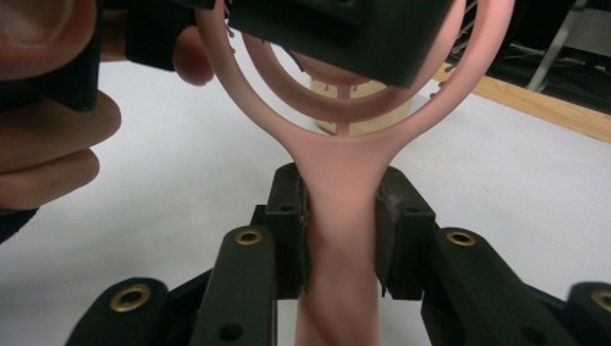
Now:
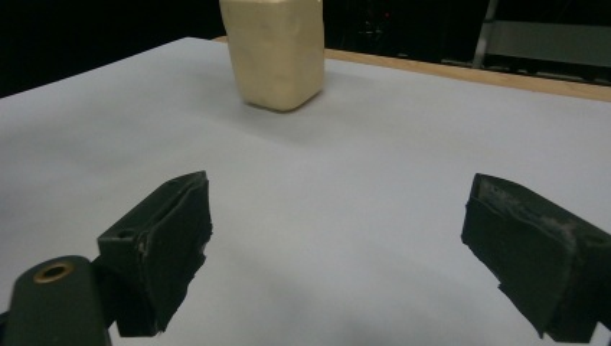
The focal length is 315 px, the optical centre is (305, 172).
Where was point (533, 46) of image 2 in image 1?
out of view
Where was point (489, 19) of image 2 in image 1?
[578, 6]
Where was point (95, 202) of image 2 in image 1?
[162, 245]
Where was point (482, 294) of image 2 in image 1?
out of view
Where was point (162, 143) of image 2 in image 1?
[228, 170]
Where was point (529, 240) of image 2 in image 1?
on the gripper
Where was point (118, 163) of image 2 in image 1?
[183, 192]
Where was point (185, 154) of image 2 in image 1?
[253, 192]
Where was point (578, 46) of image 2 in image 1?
out of view
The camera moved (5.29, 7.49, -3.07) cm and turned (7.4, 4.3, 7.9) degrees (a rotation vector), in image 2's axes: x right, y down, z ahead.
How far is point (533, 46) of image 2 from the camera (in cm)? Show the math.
Match in image 1: out of view, so can't triangulate
Depth ≈ 137.4 cm
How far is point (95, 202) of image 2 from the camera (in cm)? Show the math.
Match in image 1: (162, 245)
Lens distortion: small
Corrected for the turn = (162, 245) rotated by (-7.4, -4.3, -7.9) degrees = (141, 316)
Shift in y = 316 - 202 = 114 px
Pixels from centre = 316 - 172 = 144 px
Depth = (focal length × move down - pixels from centre × move ahead) / shift = (315 × 7.49 - 144 × (-3.07)) / 114 = (2359.35 - (-442.08)) / 114 = 2801.43 / 114 = 24.6 cm
